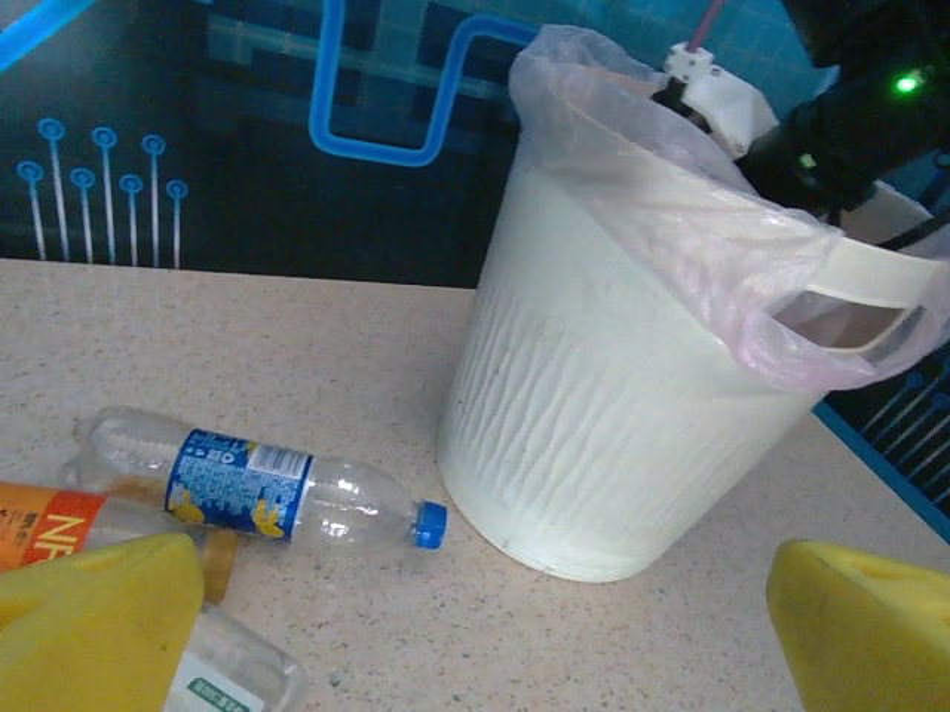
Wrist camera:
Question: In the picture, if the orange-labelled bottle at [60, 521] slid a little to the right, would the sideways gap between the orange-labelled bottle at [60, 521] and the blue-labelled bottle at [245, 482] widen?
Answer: no

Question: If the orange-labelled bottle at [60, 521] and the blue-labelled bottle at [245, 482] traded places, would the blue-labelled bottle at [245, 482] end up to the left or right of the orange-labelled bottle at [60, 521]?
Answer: left

